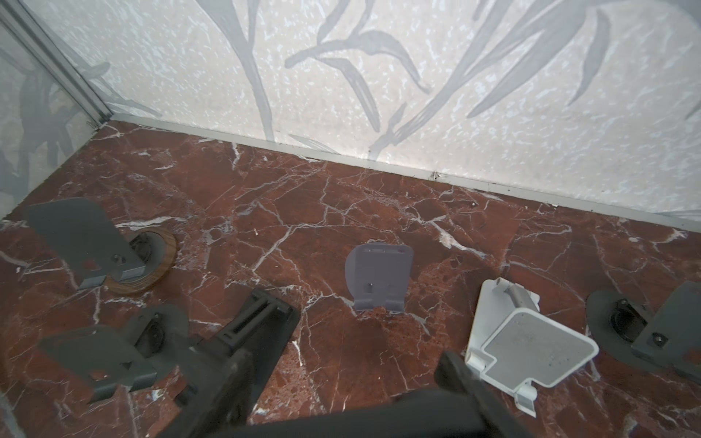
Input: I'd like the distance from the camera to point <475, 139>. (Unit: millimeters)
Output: 383 millimeters
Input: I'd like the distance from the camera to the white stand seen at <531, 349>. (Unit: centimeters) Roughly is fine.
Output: 22 centimeters
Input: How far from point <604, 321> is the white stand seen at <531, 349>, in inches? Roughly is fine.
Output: 6 inches
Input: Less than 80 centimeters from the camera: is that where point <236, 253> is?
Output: yes
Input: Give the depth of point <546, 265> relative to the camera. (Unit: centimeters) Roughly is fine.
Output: 34 centimeters
